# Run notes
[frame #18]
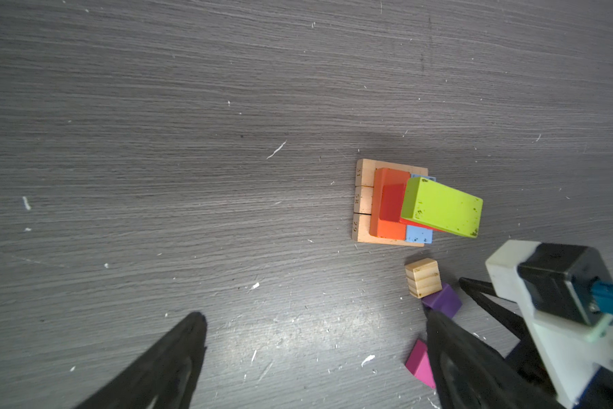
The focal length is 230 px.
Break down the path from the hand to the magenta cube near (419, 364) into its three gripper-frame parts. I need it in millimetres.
right: 109 millimetres, down: 155 millimetres, forward: 70 millimetres
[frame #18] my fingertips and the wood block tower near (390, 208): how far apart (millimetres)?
125 millimetres
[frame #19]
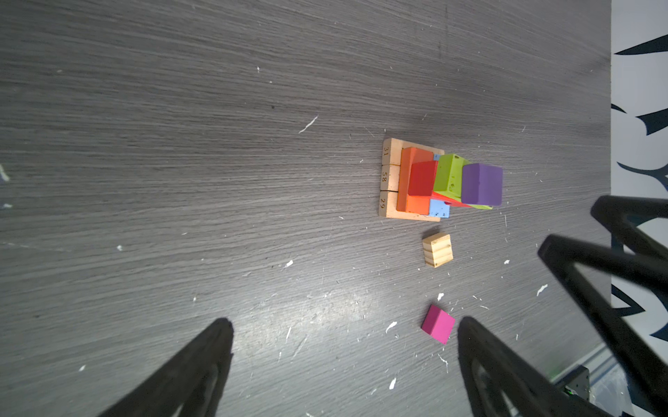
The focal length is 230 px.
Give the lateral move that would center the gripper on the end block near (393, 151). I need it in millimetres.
right: 55 millimetres
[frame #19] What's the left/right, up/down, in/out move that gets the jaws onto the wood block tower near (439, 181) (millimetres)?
right: 84 millimetres, up: 14 millimetres, forward: 117 millimetres
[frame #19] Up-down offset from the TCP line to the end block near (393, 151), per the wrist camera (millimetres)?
up: 23 millimetres
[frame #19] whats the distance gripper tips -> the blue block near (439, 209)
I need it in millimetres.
185 millimetres
